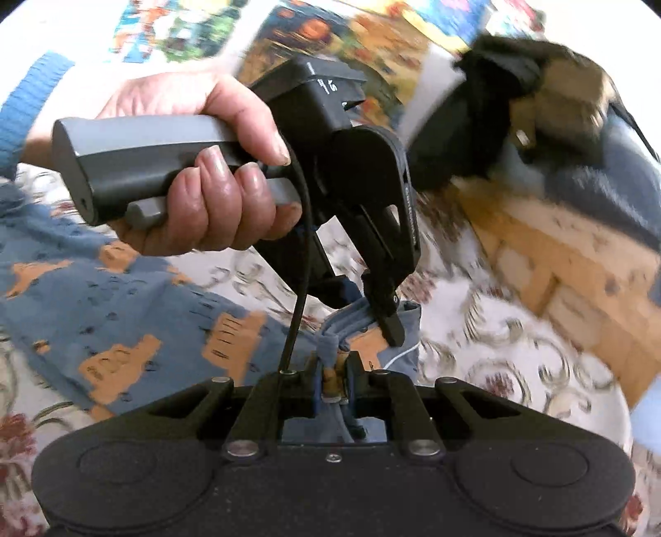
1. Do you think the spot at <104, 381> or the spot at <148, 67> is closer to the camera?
the spot at <104, 381>
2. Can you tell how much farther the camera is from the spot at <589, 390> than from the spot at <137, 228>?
10.8 centimetres
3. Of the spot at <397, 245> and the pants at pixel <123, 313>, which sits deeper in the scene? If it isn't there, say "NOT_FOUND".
the pants at pixel <123, 313>
